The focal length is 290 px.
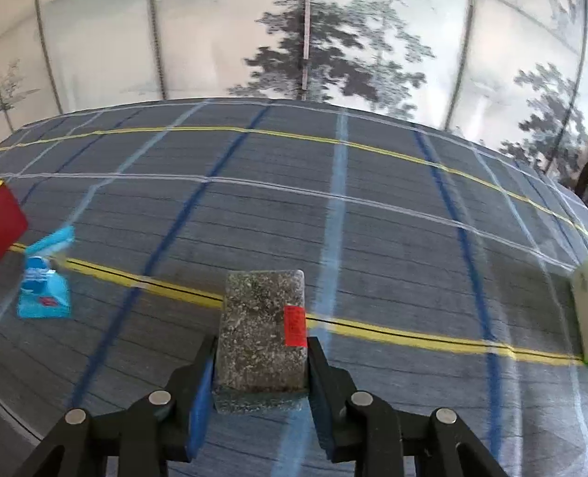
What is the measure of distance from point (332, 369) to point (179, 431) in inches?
2.11

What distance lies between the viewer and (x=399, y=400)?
4.39 inches

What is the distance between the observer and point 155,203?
20.0cm

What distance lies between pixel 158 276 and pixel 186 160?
141 millimetres

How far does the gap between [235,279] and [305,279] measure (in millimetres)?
52

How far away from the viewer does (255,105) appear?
380 millimetres

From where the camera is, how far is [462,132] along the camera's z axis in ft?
2.741

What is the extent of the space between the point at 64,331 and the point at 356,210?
21.0 cm

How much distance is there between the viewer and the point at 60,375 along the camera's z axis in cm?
9.7

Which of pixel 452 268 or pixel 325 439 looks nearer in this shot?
pixel 325 439

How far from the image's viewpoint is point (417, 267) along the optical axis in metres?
0.174

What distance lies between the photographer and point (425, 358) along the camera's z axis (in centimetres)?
12.8

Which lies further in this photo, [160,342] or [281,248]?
[281,248]

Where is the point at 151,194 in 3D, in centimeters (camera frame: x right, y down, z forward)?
(-11.3, -3.8, 20.9)

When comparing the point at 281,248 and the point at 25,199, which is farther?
the point at 25,199

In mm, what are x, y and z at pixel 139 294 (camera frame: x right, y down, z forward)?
(-85, 30, 141)

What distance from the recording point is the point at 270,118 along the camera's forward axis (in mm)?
339
